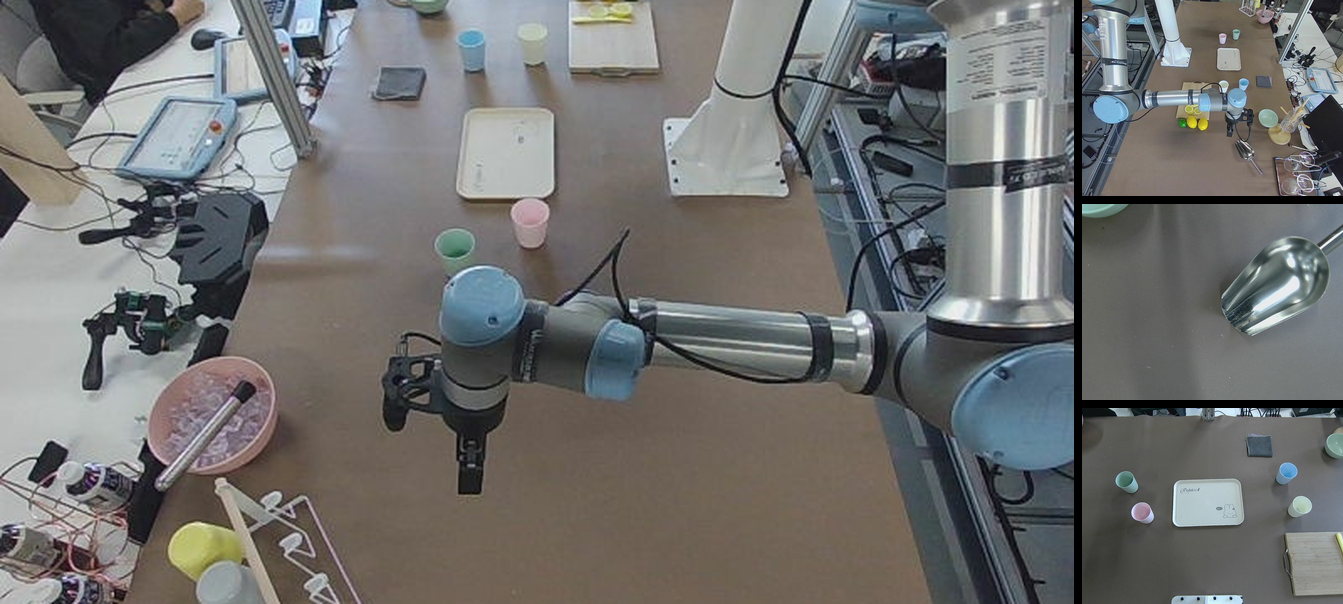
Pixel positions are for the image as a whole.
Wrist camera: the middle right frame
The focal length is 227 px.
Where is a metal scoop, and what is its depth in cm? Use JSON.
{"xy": [1275, 285], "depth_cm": 30.5}
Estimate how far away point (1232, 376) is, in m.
0.333
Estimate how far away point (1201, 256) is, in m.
0.331
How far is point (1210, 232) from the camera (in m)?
0.330
